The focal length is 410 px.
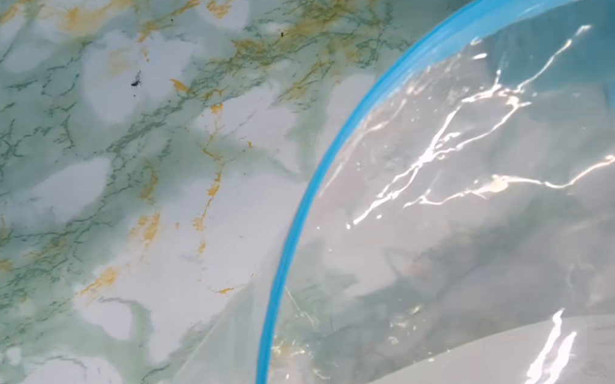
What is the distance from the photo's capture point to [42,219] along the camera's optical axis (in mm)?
190

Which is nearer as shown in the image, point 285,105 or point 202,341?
point 202,341

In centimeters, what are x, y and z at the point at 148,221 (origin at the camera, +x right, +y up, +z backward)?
(-8.3, -1.4, -20.2)

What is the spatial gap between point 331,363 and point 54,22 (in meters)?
0.22

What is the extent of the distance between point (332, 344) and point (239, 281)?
0.06 metres

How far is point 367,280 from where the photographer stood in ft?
0.74

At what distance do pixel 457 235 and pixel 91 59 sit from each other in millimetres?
213

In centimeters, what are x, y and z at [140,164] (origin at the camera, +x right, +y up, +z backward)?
(-8.8, 1.4, -20.4)

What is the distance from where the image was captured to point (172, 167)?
20.8 cm

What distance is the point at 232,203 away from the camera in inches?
8.36

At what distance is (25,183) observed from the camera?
0.625ft

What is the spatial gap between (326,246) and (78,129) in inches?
5.61

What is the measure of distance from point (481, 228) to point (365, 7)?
0.421 feet

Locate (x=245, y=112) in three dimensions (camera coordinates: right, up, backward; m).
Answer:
(-0.034, 0.039, -0.219)

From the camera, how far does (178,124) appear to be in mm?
211

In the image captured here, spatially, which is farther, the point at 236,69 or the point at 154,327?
the point at 236,69

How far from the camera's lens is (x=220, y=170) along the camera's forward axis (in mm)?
213

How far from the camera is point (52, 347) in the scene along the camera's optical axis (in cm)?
18.4

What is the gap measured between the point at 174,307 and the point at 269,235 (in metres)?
0.06

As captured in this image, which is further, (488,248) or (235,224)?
(488,248)

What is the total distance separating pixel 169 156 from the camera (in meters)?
0.21
